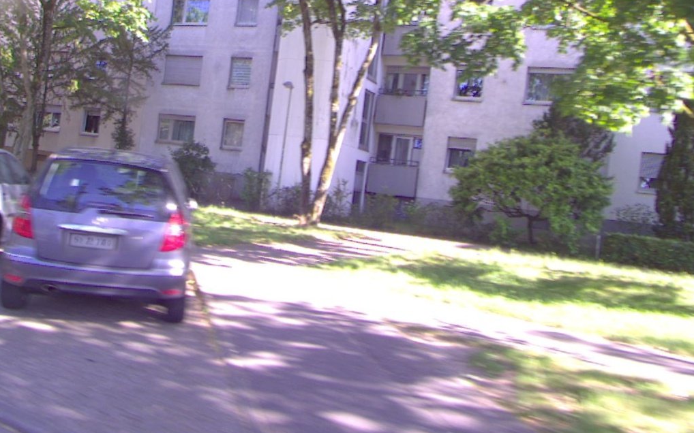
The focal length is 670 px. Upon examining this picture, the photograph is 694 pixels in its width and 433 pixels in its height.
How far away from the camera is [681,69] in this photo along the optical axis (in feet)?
31.7

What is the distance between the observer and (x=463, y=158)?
26.9 meters

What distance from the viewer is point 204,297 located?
7.73m

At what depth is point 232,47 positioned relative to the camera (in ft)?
99.8

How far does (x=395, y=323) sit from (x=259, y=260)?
4.35 meters

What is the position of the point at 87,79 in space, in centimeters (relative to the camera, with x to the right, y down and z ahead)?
(-1195, -607, 3002)

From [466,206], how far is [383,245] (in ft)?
22.1

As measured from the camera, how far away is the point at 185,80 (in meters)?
31.4

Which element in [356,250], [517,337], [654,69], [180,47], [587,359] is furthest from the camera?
[180,47]

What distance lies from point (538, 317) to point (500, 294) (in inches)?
60.2

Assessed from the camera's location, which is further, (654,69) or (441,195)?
(441,195)

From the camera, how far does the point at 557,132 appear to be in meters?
25.1

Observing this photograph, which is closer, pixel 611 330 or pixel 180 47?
pixel 611 330

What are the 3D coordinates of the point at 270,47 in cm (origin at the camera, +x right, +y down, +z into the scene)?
(-345, -729, 2971)

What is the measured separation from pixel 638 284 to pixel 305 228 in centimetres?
789

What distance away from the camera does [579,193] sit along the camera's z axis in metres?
20.4

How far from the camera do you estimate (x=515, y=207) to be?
25709 millimetres

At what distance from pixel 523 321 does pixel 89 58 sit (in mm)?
23968

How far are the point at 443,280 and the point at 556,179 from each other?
1071cm

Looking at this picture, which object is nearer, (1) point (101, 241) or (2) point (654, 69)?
(1) point (101, 241)

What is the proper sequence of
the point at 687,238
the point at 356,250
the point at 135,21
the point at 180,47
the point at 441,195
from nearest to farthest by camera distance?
the point at 356,250
the point at 687,238
the point at 135,21
the point at 441,195
the point at 180,47

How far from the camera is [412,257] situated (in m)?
14.5

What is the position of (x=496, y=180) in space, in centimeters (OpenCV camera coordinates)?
(454, -106, 2097)
